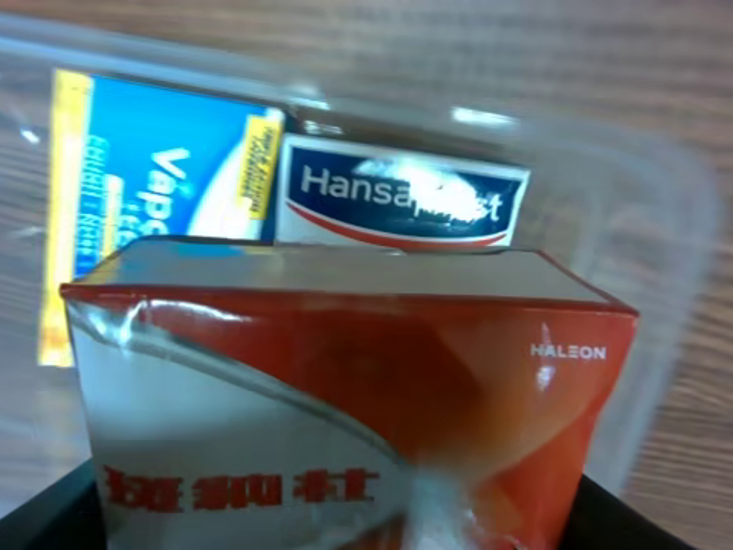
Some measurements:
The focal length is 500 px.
less depth (the surface at 544,176 vs the surface at 194,103):
the surface at 194,103
nearest to cam (the surface at 686,474|the surface at 510,152):
the surface at 510,152
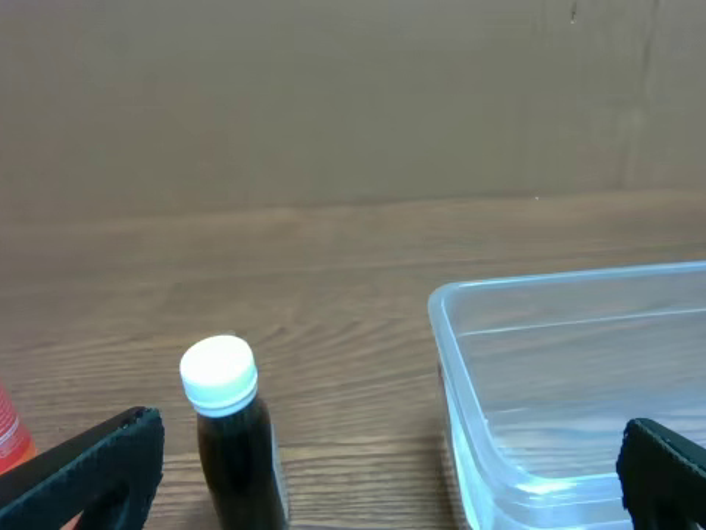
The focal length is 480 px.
less depth (the surface at 341,377 vs the surface at 555,349):
the surface at 555,349
nearest to cam (the surface at 316,430|the surface at 366,149):
the surface at 316,430
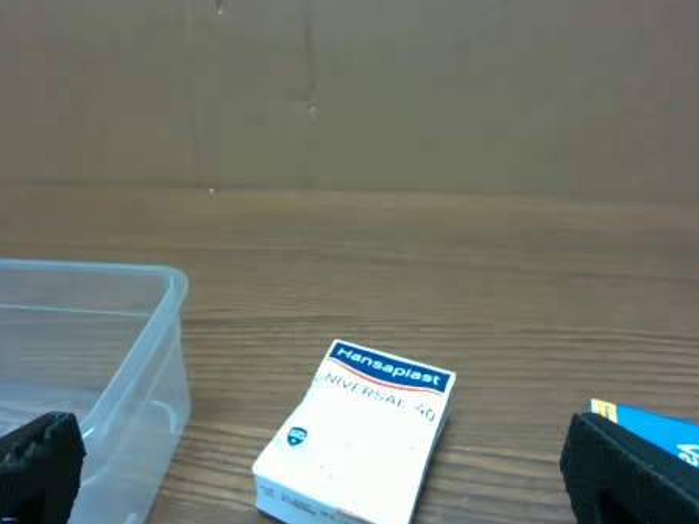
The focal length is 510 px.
less depth (the surface at 155,74 vs the surface at 635,428):
the surface at 635,428
nearest to cam (the surface at 63,164|the surface at 585,231):
the surface at 585,231
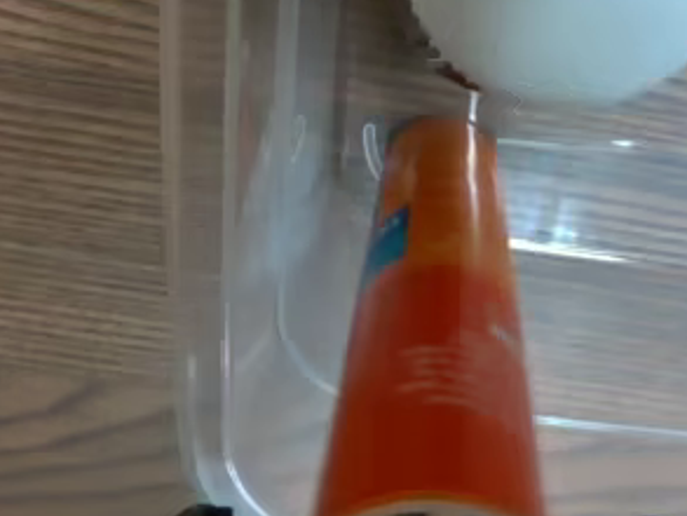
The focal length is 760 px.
less depth (the surface at 467,381 vs the surface at 291,69):
the surface at 467,381
nearest to cam (the surface at 29,336|the surface at 66,113):
the surface at 66,113
